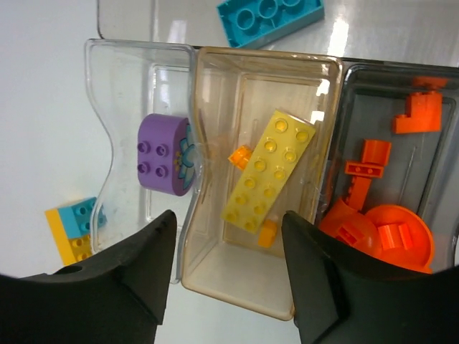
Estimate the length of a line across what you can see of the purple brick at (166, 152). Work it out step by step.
Actual size ≈ 5.8 cm
Edges: (166, 115), (166, 192)
Size in the image = 192 - 115 = 77 px
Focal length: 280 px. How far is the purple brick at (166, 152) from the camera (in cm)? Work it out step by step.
Depth = focal length * actual size / size in the image = 280 * 5.8 / 77 = 21.1 cm
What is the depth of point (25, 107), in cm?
29.7
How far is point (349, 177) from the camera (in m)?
0.20
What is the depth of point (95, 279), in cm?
6.1
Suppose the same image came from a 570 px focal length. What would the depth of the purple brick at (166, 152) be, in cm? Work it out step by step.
Depth = focal length * actual size / size in the image = 570 * 5.8 / 77 = 42.9 cm
